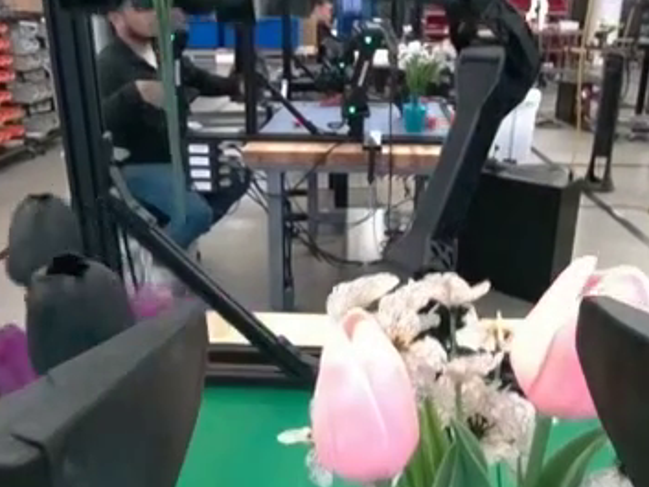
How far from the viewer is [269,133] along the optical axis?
2087 mm

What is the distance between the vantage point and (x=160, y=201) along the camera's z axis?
2.399 meters

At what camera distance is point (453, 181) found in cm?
63.2

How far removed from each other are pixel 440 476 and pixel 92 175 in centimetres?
52.1

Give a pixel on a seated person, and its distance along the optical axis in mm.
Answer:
(140, 107), 2100 mm

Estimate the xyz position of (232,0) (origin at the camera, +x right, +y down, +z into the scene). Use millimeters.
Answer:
(-58, -154, 373)

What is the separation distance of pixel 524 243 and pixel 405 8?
2.336 meters

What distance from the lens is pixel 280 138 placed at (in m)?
2.029

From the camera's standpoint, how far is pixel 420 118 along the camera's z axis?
214.7cm

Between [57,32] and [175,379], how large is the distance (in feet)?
1.889

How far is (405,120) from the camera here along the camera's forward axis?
213.3cm

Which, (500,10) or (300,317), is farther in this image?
(300,317)

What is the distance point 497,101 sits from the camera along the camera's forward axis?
611mm

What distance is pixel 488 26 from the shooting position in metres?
0.584

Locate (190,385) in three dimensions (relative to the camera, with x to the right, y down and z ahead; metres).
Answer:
(-0.022, 0.023, 0.097)

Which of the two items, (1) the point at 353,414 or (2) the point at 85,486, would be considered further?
(1) the point at 353,414

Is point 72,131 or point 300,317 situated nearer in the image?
point 72,131

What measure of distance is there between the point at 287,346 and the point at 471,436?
1.701 ft
